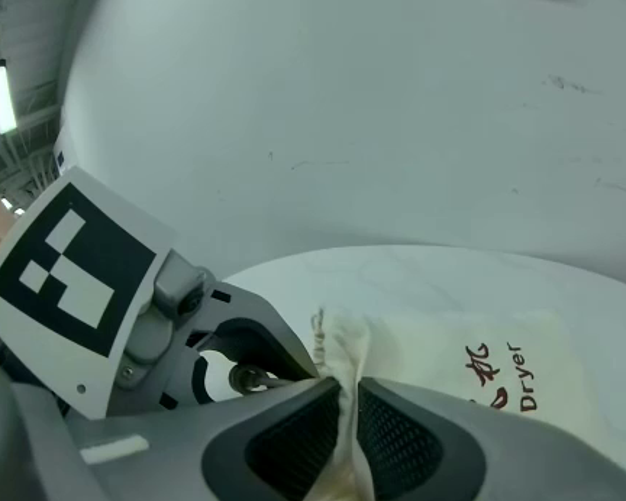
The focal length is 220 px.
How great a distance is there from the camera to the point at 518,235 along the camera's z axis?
0.296 m

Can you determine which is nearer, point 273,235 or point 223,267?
point 273,235

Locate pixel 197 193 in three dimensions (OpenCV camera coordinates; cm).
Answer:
(-40.1, -20.0, 73.7)

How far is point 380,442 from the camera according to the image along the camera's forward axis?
0.074 m

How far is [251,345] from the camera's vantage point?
158mm

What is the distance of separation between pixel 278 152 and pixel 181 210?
582 millimetres

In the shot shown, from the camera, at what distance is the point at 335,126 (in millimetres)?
400

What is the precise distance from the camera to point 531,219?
27.1 cm

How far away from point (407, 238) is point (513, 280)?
219 mm

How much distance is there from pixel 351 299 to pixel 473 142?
1.076 ft

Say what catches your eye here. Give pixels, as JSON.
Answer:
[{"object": "bag", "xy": [516, 361]}]

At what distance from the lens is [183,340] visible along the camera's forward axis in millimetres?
115

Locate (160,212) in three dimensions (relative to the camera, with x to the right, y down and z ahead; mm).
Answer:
(-737, -193, 982)

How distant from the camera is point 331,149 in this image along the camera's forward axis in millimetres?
427

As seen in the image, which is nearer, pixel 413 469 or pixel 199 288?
pixel 413 469

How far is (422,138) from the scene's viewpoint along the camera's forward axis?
1.071ft

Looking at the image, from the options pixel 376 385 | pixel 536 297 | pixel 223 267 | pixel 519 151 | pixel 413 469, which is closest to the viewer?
pixel 413 469

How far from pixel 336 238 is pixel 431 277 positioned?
252 mm
